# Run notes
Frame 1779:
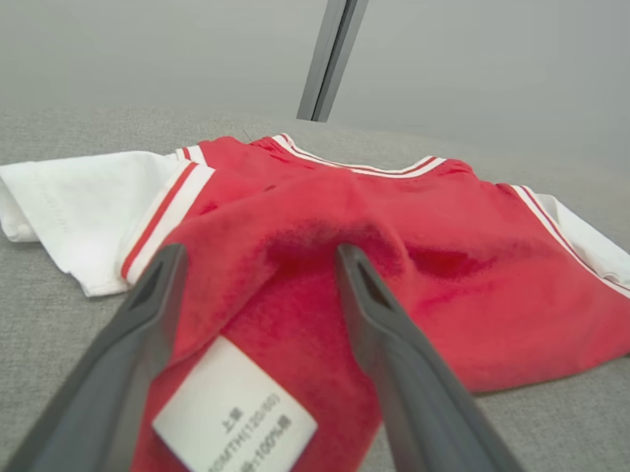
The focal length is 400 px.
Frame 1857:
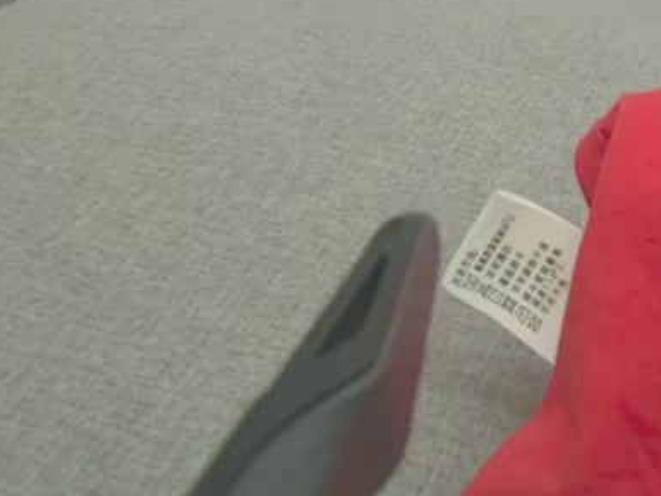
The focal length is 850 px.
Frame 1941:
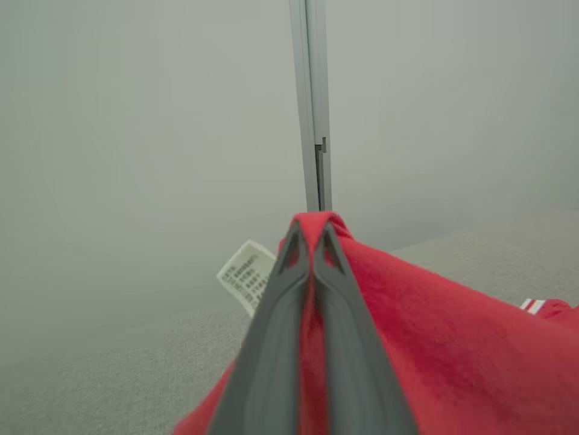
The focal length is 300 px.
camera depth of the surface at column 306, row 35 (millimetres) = 538
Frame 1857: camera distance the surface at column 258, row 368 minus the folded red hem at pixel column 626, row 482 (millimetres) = 80
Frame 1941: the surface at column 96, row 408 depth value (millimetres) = 261
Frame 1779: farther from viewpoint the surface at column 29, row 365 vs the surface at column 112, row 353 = surface at column 29, row 365
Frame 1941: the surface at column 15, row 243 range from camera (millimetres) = 537
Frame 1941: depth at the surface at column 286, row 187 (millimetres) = 636
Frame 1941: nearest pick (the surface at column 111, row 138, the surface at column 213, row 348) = surface at column 213, row 348
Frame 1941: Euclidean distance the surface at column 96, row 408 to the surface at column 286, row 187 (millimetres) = 464
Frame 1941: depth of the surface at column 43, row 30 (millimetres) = 441
